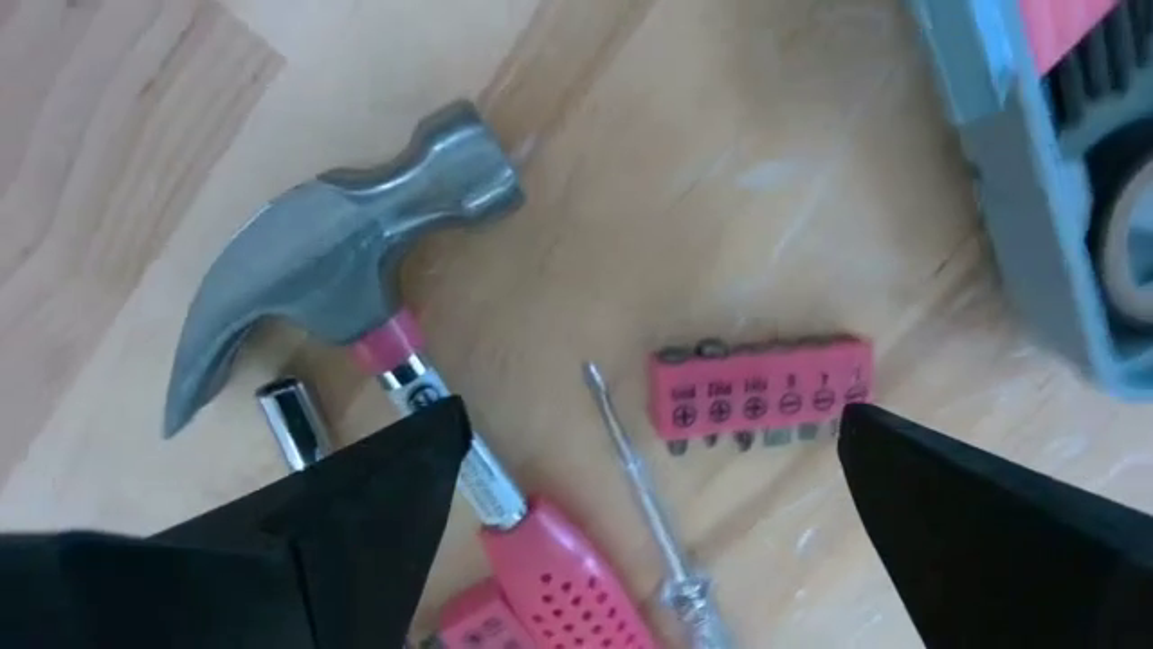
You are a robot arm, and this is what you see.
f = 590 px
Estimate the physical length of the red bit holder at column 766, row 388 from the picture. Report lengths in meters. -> 0.051
